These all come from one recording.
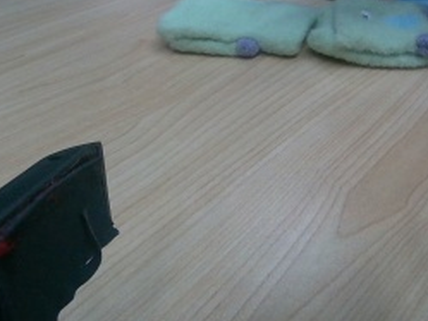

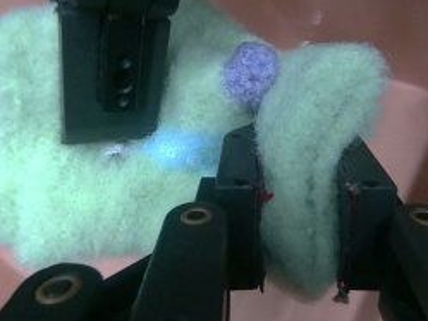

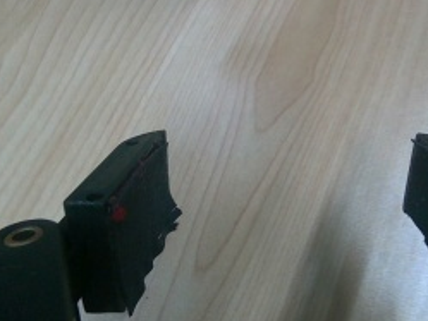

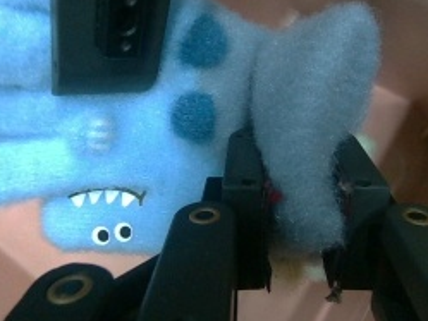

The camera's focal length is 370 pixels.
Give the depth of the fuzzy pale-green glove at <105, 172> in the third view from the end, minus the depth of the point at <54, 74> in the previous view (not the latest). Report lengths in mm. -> -83 millimetres
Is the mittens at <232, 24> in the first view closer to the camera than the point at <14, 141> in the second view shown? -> no
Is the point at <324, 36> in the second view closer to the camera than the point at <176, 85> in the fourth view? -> no
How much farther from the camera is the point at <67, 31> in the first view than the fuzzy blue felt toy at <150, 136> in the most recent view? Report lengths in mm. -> 235 millimetres
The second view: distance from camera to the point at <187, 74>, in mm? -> approximately 102 millimetres
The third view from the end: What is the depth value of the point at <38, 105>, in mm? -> approximately 105 millimetres
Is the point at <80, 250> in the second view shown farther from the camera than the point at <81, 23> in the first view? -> no
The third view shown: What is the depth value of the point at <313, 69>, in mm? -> approximately 157 millimetres
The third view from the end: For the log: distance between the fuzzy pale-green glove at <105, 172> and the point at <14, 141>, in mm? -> approximately 32 millimetres
